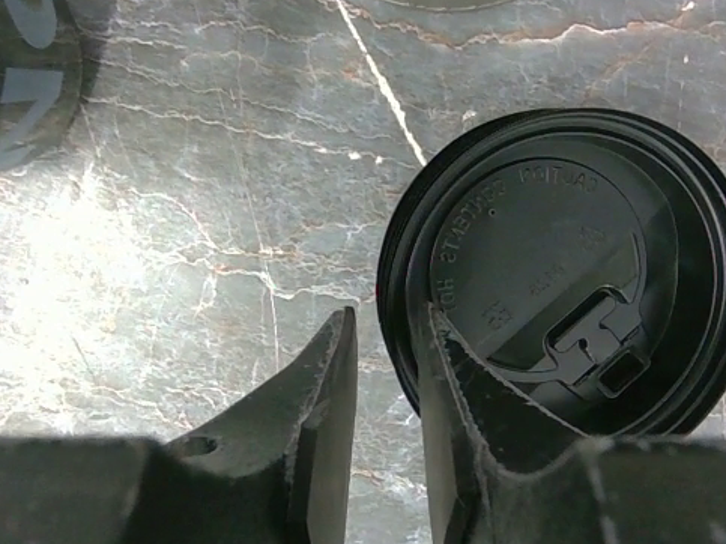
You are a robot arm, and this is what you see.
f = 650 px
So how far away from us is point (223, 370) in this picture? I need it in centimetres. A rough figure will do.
20
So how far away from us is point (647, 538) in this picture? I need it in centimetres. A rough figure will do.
3
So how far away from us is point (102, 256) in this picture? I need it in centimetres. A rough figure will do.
19
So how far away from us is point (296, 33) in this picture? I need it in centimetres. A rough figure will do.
18
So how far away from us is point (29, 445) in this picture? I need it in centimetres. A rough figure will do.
4
